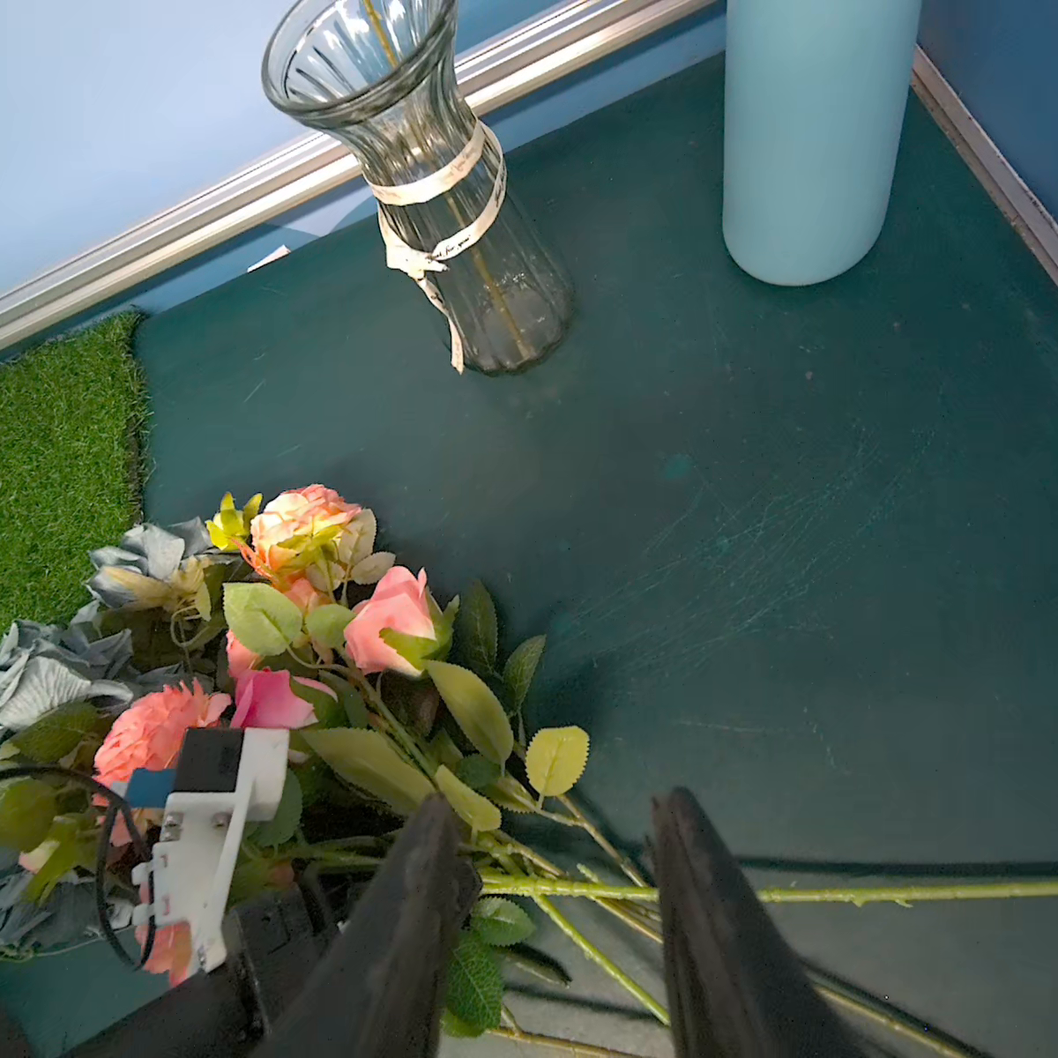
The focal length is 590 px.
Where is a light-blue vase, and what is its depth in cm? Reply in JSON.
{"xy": [816, 56], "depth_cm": 26.5}
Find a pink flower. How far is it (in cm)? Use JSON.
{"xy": [398, 607], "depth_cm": 35.6}
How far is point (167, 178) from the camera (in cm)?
49.9
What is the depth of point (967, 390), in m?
0.34
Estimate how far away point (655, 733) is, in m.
0.33
